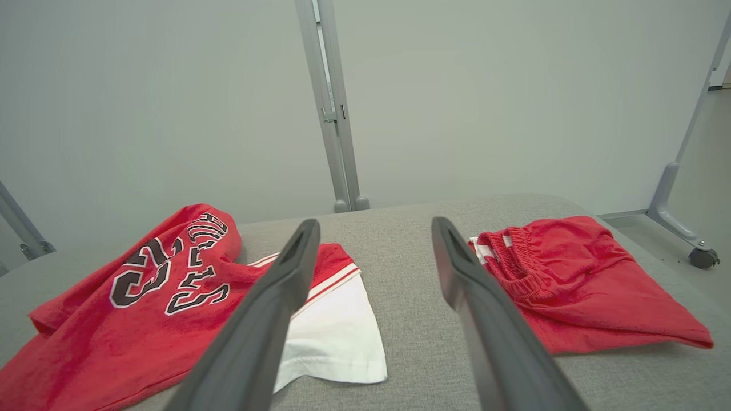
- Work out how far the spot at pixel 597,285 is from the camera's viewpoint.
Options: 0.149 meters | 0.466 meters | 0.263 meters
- 0.263 meters
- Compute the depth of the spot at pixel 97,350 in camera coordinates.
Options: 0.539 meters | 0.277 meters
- 0.277 meters
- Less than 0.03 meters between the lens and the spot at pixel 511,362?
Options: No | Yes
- No
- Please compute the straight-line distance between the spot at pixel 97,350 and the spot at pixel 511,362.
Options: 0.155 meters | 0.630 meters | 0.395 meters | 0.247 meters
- 0.395 meters
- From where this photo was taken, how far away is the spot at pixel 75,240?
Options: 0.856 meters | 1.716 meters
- 0.856 meters
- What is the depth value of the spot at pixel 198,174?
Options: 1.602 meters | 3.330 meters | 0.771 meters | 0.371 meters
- 0.771 meters
